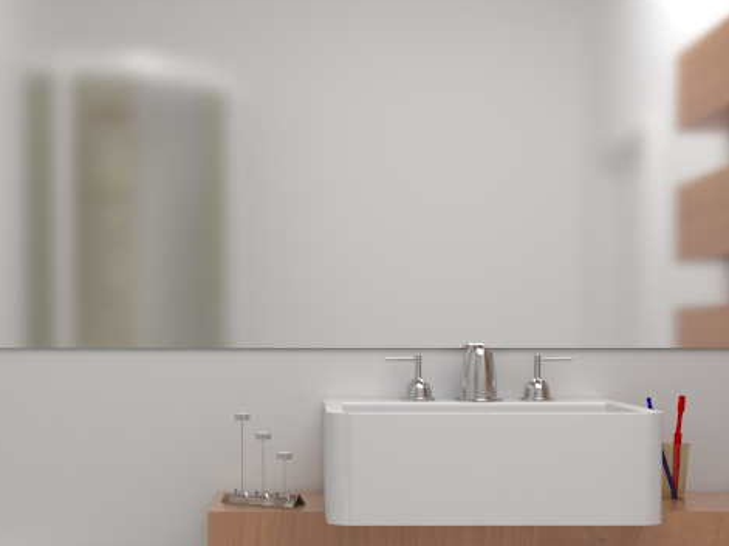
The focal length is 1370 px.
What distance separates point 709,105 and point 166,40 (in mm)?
1260

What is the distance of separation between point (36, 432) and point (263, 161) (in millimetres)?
820

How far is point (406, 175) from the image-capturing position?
3196 mm

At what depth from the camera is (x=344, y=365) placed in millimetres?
3180

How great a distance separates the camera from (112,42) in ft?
10.4

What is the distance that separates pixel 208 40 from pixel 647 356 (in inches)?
49.3

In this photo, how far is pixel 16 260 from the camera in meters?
3.15

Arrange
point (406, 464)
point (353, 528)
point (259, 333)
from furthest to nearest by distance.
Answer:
point (259, 333), point (353, 528), point (406, 464)

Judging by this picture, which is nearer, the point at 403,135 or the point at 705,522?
the point at 705,522

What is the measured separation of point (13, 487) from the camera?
3.13m

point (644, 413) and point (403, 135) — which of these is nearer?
point (644, 413)

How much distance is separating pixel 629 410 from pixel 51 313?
1318mm

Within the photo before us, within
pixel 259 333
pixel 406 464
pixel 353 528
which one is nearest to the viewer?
pixel 406 464

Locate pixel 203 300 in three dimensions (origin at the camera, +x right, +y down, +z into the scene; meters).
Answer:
(-0.37, 0.06, 3.16)

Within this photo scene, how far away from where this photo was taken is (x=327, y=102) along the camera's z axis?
10.5 ft

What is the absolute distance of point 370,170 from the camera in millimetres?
3192

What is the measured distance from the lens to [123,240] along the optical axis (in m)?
3.16

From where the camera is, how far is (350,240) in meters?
3.18

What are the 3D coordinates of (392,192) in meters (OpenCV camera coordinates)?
(0.06, -0.18, 3.19)

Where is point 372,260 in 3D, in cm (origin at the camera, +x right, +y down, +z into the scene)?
(2, -3, 318)

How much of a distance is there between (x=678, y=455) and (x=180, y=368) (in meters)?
1.14

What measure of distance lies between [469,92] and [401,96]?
16cm

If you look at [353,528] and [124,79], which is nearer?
[353,528]
